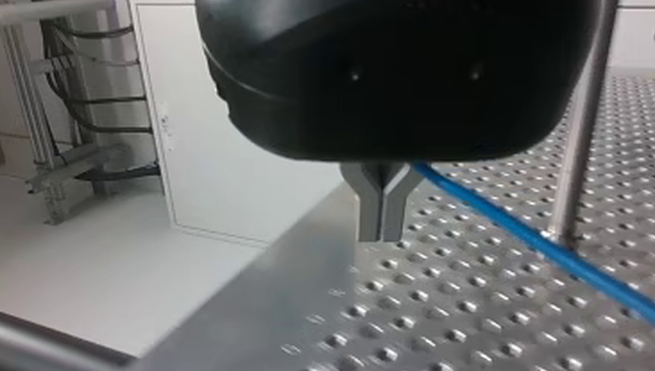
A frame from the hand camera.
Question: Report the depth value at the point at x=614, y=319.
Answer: about 0.207 m

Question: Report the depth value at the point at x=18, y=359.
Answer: about 0.244 m

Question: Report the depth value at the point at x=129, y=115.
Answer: about 1.923 m

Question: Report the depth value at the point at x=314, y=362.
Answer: about 0.190 m

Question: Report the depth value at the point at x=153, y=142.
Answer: about 1.931 m

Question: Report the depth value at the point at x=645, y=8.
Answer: about 0.990 m

